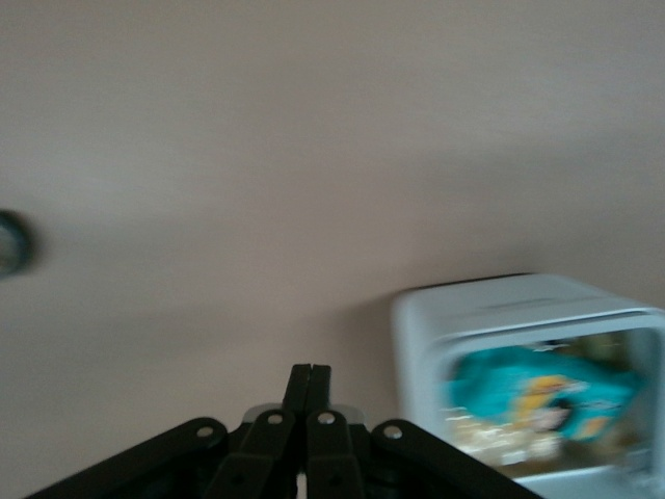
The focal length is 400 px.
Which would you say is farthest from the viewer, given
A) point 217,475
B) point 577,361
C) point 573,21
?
point 573,21

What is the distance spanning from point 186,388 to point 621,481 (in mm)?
344

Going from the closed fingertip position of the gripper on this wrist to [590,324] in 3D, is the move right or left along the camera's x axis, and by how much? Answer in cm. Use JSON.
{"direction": "right", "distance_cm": 15.9}

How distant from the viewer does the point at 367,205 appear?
0.327m

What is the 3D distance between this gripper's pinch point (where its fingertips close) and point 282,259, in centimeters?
18.1

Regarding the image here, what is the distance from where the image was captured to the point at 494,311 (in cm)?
27.2

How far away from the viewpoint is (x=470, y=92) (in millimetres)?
313

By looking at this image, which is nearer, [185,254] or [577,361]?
[577,361]

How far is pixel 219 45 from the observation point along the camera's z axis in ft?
0.980

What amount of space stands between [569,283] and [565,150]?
0.109 metres

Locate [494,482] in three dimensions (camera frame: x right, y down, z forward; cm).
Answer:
(3.6, 5.2, 9.0)

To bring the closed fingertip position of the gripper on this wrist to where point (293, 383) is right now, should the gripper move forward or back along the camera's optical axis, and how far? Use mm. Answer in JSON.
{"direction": "back", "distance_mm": 19}

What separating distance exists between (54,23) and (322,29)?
0.195 m

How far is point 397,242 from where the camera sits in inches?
13.15

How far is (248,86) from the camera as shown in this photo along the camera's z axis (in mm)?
305

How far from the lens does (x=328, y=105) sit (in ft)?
1.019

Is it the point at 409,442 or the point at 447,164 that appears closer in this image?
the point at 409,442

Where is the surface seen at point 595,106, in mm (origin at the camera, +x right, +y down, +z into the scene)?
(208, -118, 319)

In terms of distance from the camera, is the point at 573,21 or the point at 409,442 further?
the point at 573,21

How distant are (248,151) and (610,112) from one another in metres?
0.291

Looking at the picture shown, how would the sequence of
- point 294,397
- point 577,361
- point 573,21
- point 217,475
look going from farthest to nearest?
point 573,21, point 577,361, point 294,397, point 217,475

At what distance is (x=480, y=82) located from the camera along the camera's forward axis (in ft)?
1.024

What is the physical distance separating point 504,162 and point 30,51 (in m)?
0.370

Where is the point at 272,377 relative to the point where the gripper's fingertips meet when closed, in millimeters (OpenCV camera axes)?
(-45, 46, 189)

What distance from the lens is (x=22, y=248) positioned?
318 millimetres

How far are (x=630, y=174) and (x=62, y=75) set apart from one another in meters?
0.454

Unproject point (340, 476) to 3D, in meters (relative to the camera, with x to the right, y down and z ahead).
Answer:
(0.001, 0.048, 0.087)
